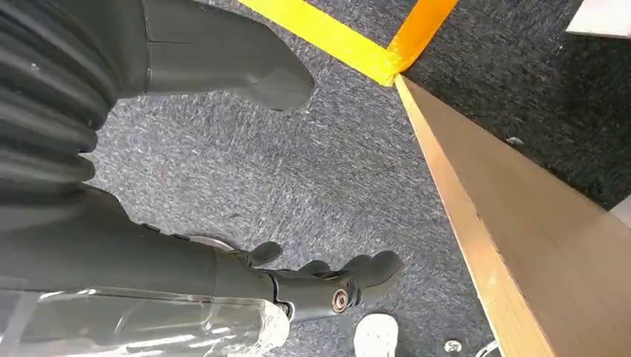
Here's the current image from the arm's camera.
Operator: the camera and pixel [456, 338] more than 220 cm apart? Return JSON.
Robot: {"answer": false}
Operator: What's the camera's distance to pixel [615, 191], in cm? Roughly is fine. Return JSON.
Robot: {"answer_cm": 68}
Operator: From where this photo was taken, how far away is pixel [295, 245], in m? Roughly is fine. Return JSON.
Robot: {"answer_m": 0.90}
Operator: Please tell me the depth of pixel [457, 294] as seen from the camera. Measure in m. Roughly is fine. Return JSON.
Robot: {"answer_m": 0.87}
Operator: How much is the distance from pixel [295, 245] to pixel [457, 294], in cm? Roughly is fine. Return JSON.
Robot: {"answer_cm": 46}
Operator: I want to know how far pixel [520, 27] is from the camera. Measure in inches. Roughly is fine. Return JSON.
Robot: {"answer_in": 23}
